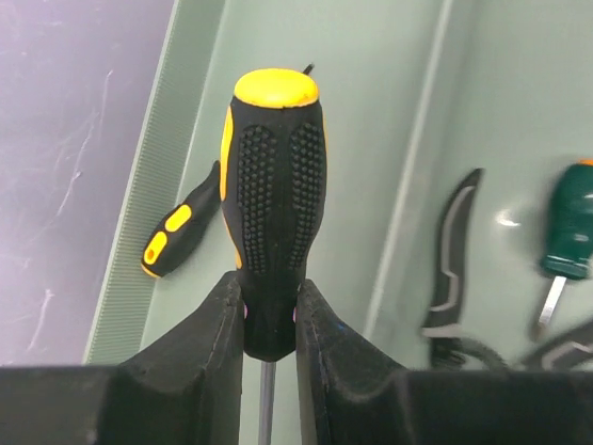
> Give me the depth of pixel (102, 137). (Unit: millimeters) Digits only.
455
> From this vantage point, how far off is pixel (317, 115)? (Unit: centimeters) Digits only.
10
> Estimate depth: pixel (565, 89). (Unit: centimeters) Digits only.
26
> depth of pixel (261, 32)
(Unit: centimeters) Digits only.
29
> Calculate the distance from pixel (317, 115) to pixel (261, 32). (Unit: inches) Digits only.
9
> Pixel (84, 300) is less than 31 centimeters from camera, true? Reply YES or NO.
NO.
